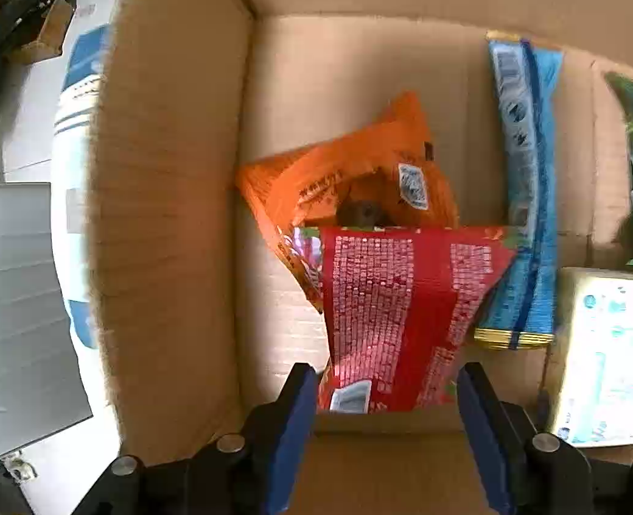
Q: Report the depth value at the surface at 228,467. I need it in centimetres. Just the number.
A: 6.7
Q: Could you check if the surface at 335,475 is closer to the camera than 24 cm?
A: yes
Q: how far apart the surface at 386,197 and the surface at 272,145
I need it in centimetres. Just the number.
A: 7.7
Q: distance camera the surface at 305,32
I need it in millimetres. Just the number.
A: 173
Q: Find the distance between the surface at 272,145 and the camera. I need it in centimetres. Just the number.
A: 18.1
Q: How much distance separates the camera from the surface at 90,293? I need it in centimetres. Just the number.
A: 9.2
